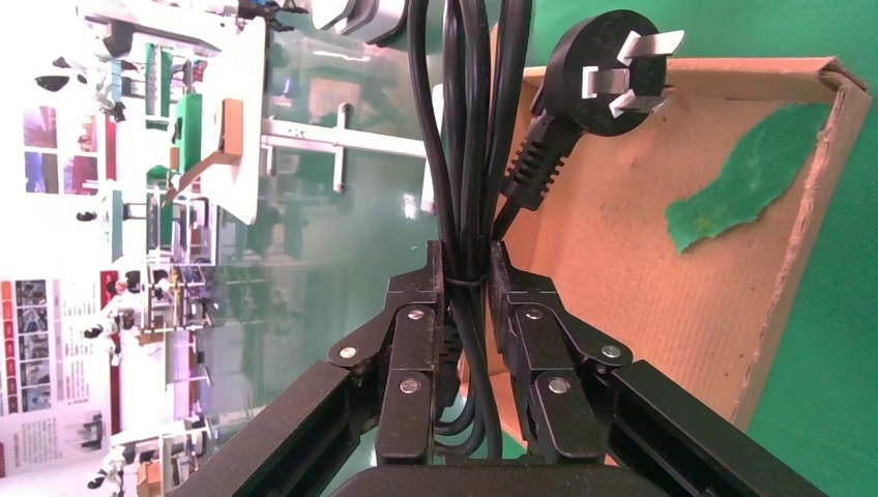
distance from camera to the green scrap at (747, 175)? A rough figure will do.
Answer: 0.24 m
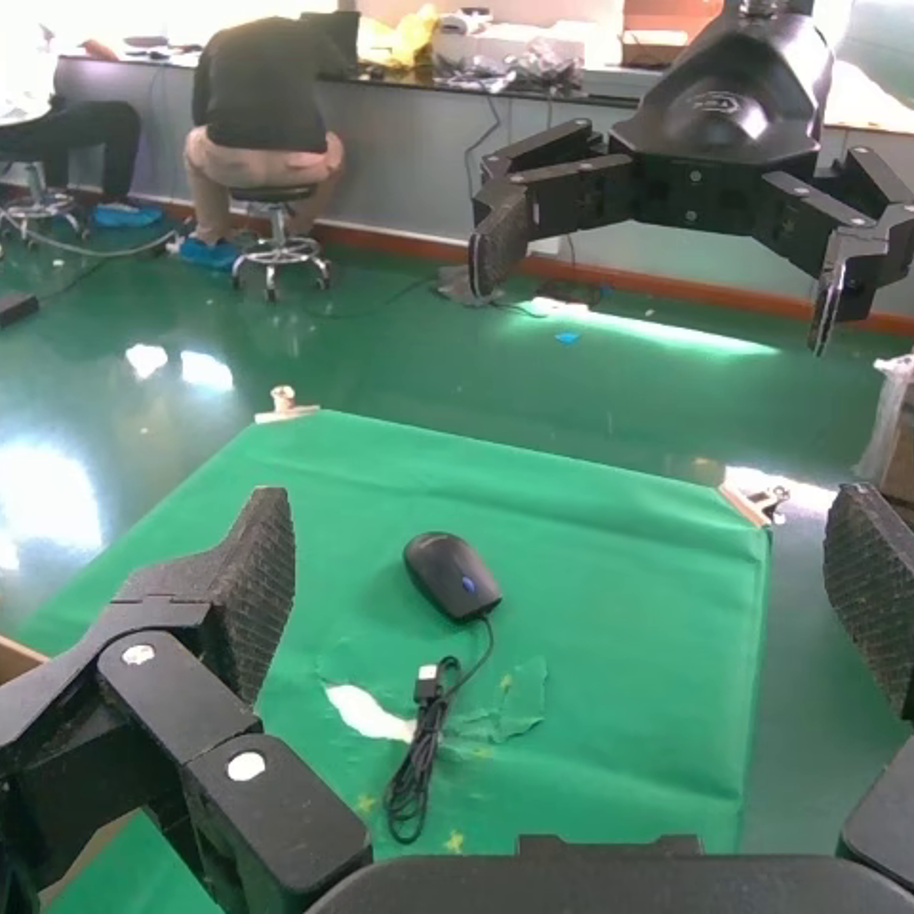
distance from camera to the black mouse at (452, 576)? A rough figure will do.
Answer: 0.74 m
